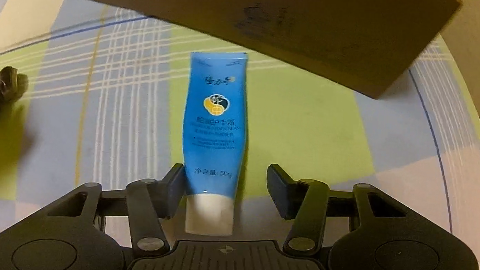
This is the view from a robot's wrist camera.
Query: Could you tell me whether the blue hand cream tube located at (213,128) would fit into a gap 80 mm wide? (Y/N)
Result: Y
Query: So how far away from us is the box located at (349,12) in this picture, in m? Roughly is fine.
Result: approx. 0.13 m
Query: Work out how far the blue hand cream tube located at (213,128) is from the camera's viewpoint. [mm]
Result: approx. 152 mm
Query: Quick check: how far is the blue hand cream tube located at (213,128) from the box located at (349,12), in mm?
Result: approx. 109 mm
